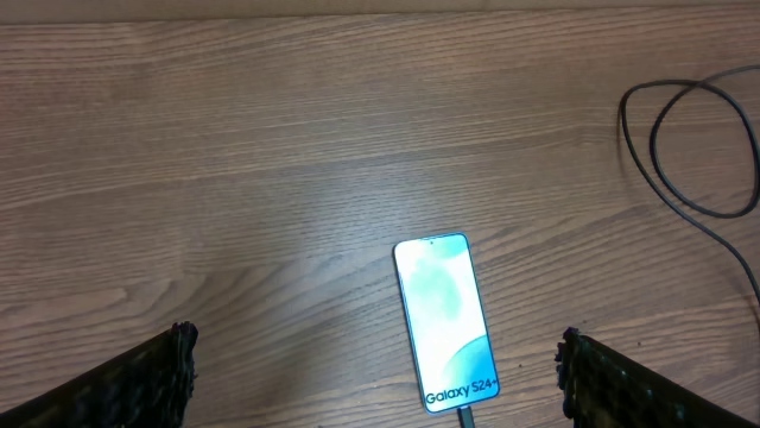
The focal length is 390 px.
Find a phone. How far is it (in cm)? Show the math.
Pixel: (457, 375)
Edge pixels: (409, 329), (484, 314)
Span in pixels = √((484 - 409)² + (329 - 314)²) = 76 px
Real span ≈ 7.4 cm
Distance from the camera = focal length × real span / span in pixels = 390 × 7.4 / 76 = 38.0 cm
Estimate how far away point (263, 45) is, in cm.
39.2
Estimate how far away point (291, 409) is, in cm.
33.2
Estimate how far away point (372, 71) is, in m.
0.408
